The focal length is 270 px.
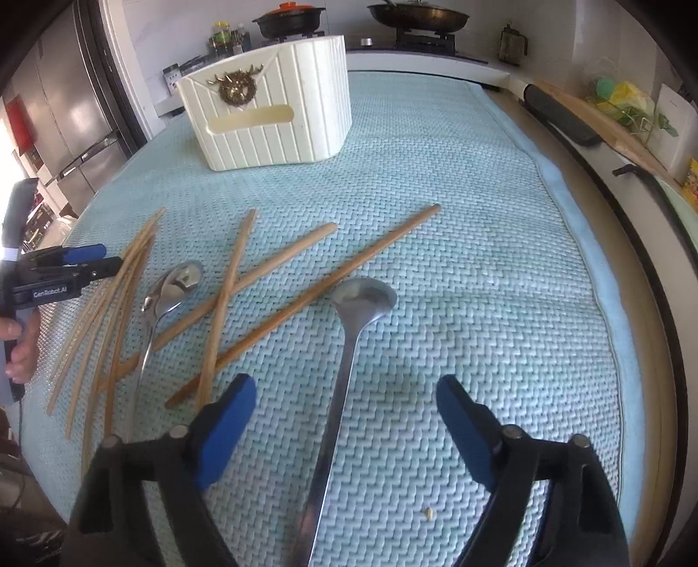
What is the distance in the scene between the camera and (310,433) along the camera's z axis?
121 millimetres

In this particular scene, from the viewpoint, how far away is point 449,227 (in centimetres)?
18.3

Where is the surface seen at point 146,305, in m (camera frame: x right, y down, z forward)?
(-0.156, 0.003, 0.169)

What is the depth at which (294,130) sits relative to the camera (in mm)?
210

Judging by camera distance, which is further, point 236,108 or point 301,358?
point 236,108

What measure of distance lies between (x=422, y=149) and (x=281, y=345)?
0.780 ft

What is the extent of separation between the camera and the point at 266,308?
0.527 feet

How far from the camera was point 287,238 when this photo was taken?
0.188 metres

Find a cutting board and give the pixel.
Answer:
[611,127]

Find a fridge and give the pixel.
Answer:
(65,109)

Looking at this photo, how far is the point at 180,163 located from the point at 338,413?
0.392m

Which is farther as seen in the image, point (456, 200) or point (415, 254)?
point (456, 200)

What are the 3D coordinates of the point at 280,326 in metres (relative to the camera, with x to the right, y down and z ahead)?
(-0.038, 0.014, 0.153)

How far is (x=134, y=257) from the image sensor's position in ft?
0.667

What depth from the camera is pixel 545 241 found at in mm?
170

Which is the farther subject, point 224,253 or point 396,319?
point 224,253

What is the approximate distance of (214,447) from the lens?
67 mm

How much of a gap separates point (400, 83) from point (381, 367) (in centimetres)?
56.0

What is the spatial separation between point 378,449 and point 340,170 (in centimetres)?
22.9
